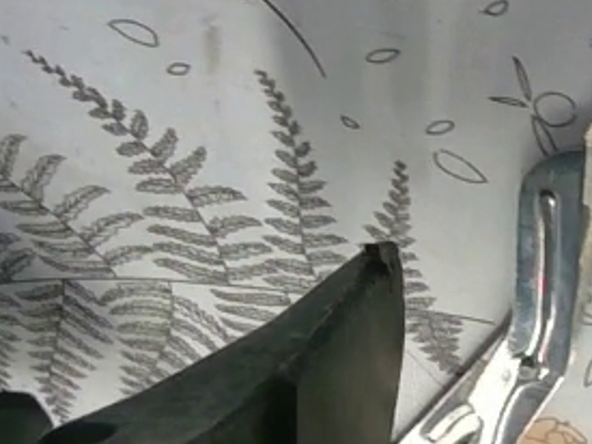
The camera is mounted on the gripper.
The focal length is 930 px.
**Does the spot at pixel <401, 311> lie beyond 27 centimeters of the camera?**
no

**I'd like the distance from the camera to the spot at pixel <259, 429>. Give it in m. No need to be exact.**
Approximately 0.08 meters.

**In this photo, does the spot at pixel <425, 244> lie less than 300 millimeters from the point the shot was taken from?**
yes

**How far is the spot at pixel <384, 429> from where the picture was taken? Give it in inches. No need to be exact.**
It's about 5 inches away.

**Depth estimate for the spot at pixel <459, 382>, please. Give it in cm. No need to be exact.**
19 centimeters.

